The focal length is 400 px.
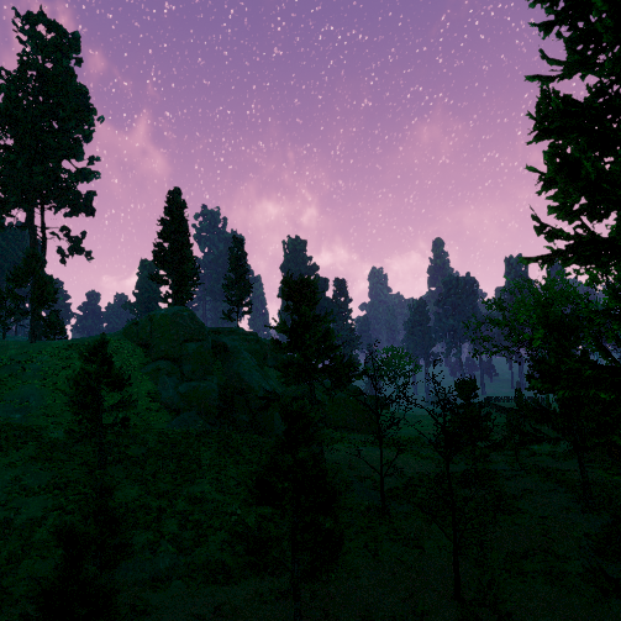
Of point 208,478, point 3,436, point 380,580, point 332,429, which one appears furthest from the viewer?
point 332,429

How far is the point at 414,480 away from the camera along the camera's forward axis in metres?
23.0

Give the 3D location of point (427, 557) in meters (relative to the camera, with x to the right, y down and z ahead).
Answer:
(4.50, 9.49, 14.23)

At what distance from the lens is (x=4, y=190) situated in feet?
151

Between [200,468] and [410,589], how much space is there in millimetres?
11430

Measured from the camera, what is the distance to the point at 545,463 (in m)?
26.0

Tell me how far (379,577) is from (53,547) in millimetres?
11155

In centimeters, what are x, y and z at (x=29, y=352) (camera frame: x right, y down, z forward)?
(-2291, 361, 3260)

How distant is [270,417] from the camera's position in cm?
3263

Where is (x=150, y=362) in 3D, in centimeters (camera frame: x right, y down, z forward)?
(-1359, 458, 3363)

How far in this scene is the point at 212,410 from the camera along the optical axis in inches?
1216

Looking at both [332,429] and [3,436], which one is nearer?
[3,436]

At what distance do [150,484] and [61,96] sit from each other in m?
55.4

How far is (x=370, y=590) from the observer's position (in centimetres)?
1205

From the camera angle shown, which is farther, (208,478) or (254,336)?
(254,336)

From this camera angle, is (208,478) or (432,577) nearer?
(432,577)

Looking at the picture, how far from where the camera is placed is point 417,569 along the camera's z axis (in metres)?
13.4

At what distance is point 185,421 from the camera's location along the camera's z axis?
2962 centimetres

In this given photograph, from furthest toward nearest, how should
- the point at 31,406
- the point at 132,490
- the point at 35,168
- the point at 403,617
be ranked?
the point at 35,168, the point at 31,406, the point at 132,490, the point at 403,617

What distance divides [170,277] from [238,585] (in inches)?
1815

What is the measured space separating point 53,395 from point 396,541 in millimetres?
26099

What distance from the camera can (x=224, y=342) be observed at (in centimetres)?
3948

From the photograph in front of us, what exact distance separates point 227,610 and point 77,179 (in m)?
54.8
